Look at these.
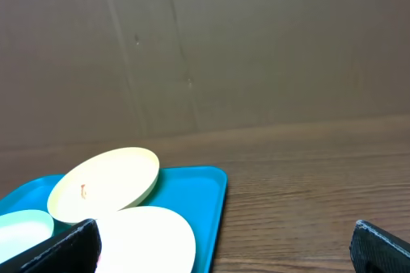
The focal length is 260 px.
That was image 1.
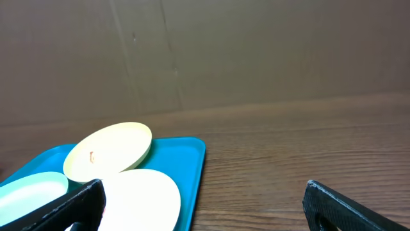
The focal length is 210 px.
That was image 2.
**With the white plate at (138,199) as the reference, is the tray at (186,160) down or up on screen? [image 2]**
Up.

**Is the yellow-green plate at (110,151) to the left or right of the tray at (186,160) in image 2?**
Left.

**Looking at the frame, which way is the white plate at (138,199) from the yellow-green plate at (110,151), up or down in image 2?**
Down.

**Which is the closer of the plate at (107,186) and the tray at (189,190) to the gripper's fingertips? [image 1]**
The tray.

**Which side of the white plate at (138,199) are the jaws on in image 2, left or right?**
Right.

